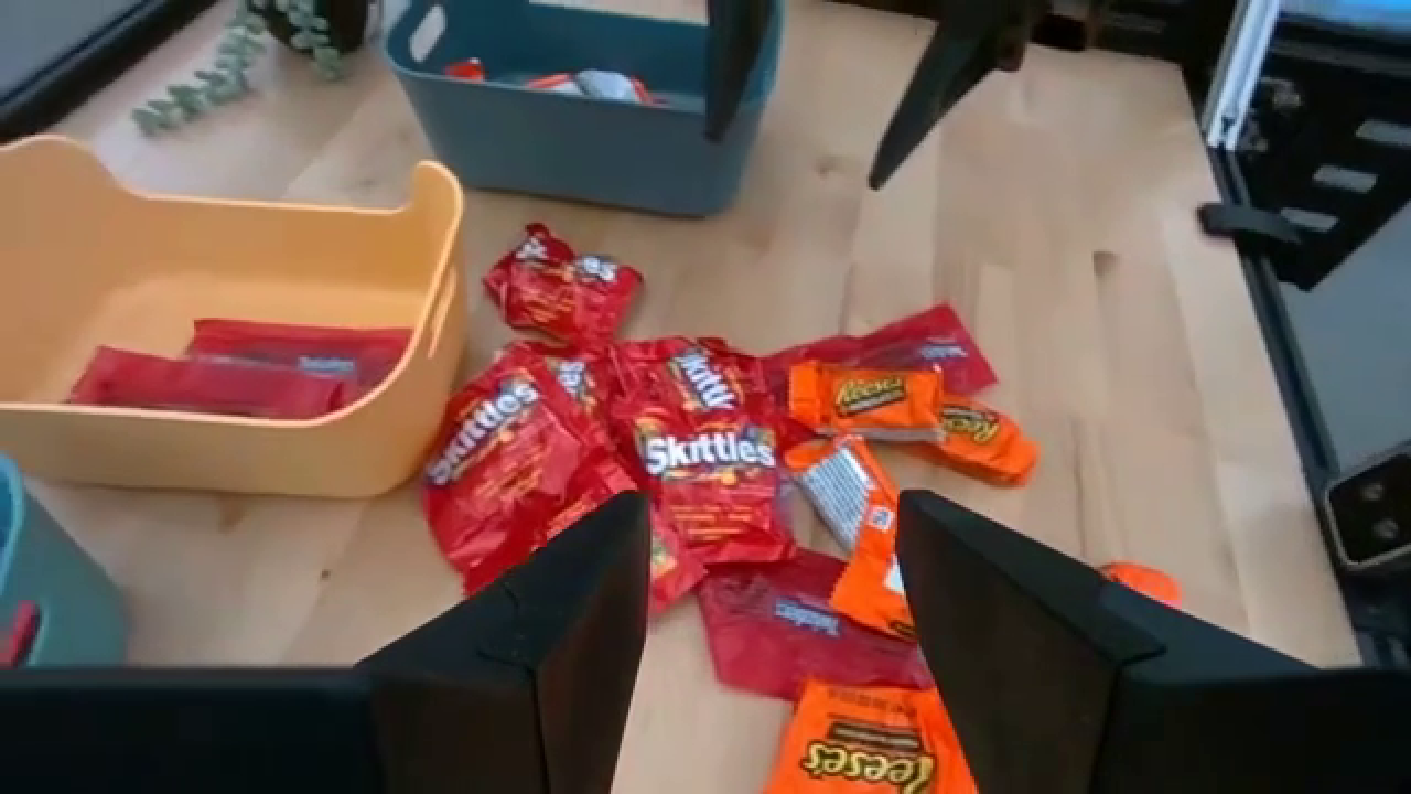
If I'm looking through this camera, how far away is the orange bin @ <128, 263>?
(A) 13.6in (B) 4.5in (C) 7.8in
(A)
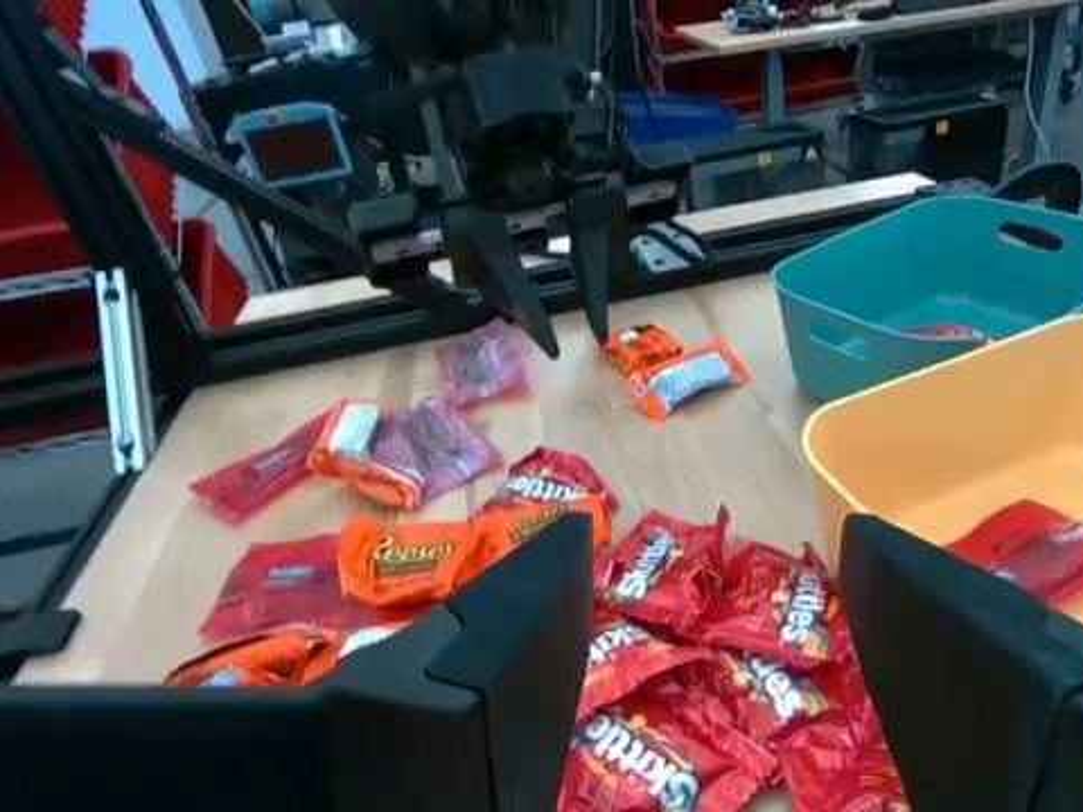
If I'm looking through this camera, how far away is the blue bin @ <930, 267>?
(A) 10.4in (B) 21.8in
(B)
